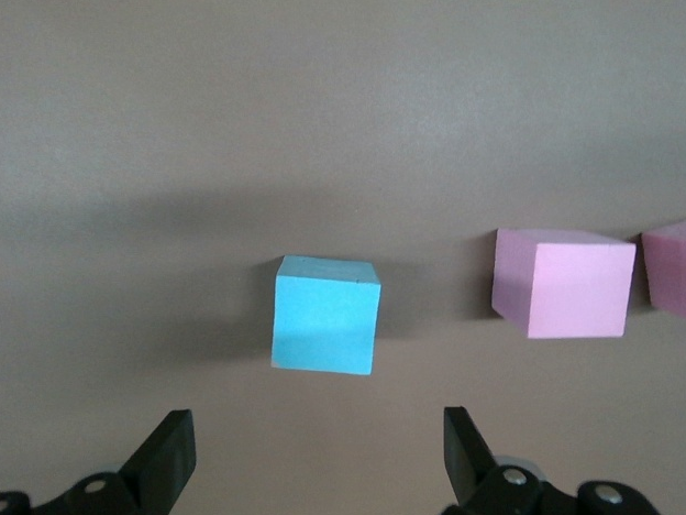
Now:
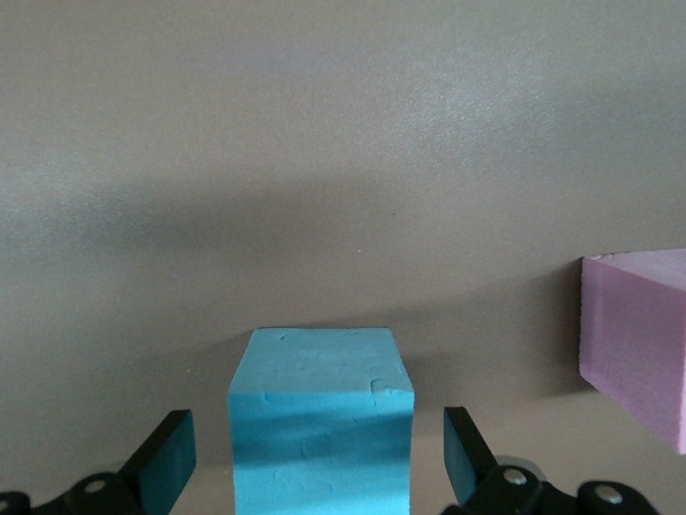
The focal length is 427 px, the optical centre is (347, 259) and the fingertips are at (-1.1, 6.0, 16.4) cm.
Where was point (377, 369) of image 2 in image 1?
[361, 275]
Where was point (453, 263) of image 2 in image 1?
[414, 226]
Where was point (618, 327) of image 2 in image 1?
[510, 269]
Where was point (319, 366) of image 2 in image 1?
[327, 271]
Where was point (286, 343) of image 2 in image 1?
[306, 262]
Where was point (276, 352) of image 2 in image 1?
[301, 264]
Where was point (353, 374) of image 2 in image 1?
[347, 276]
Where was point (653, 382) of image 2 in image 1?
[521, 297]
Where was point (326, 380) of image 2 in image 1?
[331, 276]
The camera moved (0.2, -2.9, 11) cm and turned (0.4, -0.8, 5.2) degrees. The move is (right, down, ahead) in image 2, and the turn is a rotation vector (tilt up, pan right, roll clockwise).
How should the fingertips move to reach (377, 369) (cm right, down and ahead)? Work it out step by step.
In image 1: (361, 275)
Lens distortion: small
Without the rotation = (361, 275) rotated by (-0.4, 0.8, -5.2) degrees = (368, 276)
Parallax in y = 276 − 369 = -93 px
Pixels from centre = 276 − 259 = 17 px
Depth = (focal length × move down − pixels from centre × move ahead) ÷ parallax = (427 × (-2.9) − 17 × 11) ÷ (-93) = (-1238.3 − 187) ÷ (-93) = -1425.3 ÷ (-93) = 15.3 cm
Right of the camera = (x − centre x) × depth ÷ focal length = (377 − 347) × 15.3 ÷ 427 = 1.1 cm
Down from the camera = (y − centre y) × depth ÷ focal length = (369 − 259) × 15.3 ÷ 427 = 3.9 cm
From the fingertips = (right, down, depth) − fingertips = (1.1, 3.9, 15.3) − (-1.1, 6.0, 16.4) = (2.2, -2.1, -1.1) cm
Between the fingers? no
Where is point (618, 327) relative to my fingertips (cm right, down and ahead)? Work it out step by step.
In image 1: (510, 269)
Lens distortion: small
Without the rotation = (510, 269) rotated by (-0.4, 0.8, -5.2) degrees = (517, 257)
Parallax in x = 517 − 618 = -101 px
Pixels from centre = 517 − 347 = 170 px
Depth = (focal length × move right − pixels from centre × move ahead) ÷ parallax = (427 × 0.2 − 170 × 11) ÷ (-101) = (85.4 − 1870) ÷ (-101) = -1784.6 ÷ (-101) = 17.7 cm
Right of the camera = (x − centre x) × depth ÷ focal length = (618 − 347) × 17.7 ÷ 427 = 11.2 cm
Down from the camera = (y − centre y) × depth ÷ focal length = (327 − 259) × 17.7 ÷ 427 = 2.8 cm
From the fingertips = (right, down, depth) − fingertips = (11.2, 2.8, 17.7) − (-1.1, 6.0, 16.4) = (12.3, -3.2, 1.3) cm
Between the fingers? no
